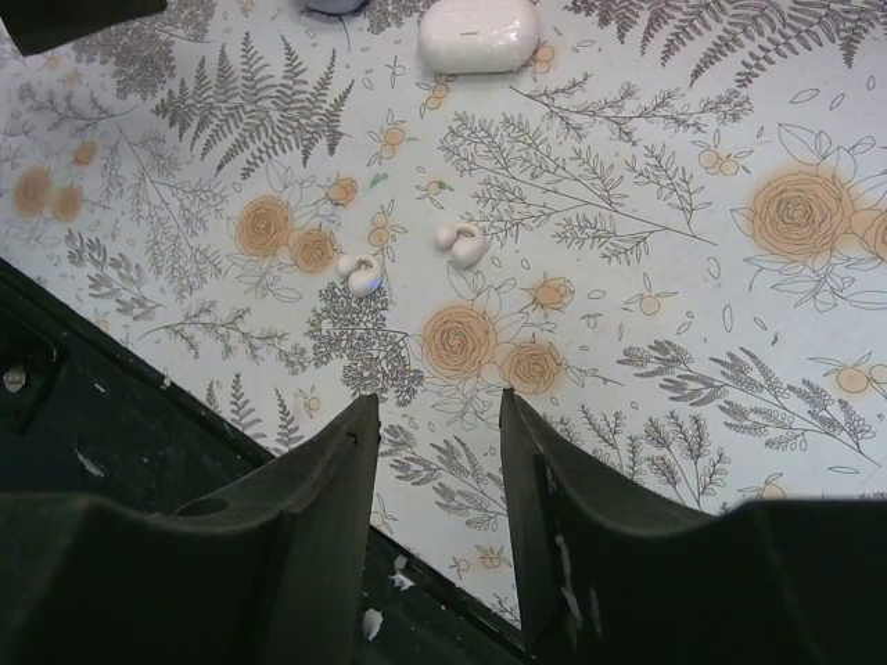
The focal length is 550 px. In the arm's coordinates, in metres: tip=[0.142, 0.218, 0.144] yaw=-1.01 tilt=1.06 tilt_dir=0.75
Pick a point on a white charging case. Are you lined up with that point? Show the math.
White charging case: at (466, 35)
Spot straight below the gripper: (526, 417)
Error right in the picture ~ -0.022 m
Error up in the picture ~ 0.199 m
Picture right, in the arm's axes = (cos(yaw), sin(yaw)) = (cos(-1.01), sin(-1.01)) = (0.532, -0.847)
Picture up, in the arm's axes = (-sin(yaw), cos(yaw)) = (0.847, 0.532)
Move = error right * picture right + error up * picture up = -0.022 * (0.532, -0.847) + 0.199 * (0.847, 0.532) = (0.157, 0.125) m
Goal = tip + move = (0.142, 0.218) + (0.157, 0.125) = (0.299, 0.343) m
Distance to move = sqrt(0.157**2 + 0.125**2) = 0.201 m
Lined up (within 0.02 m)? 0.201 >= 0.02, so no
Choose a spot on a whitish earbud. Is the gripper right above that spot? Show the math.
Whitish earbud: at (463, 238)
Spot straight below the gripper: (526, 417)
Error right in the picture ~ -0.030 m
Error up in the picture ~ 0.095 m
Picture right, in the arm's axes = (cos(yaw), sin(yaw)) = (cos(-1.01), sin(-1.01)) = (0.532, -0.847)
Picture up, in the arm's axes = (-sin(yaw), cos(yaw)) = (0.847, 0.532)
Move = error right * picture right + error up * picture up = -0.030 * (0.532, -0.847) + 0.095 * (0.847, 0.532) = (0.065, 0.076) m
Goal = tip + move = (0.142, 0.218) + (0.065, 0.076) = (0.207, 0.294) m
Distance to move = sqrt(0.065**2 + 0.076**2) = 0.100 m
Lined up (within 0.02 m)? 0.100 >= 0.02, so no
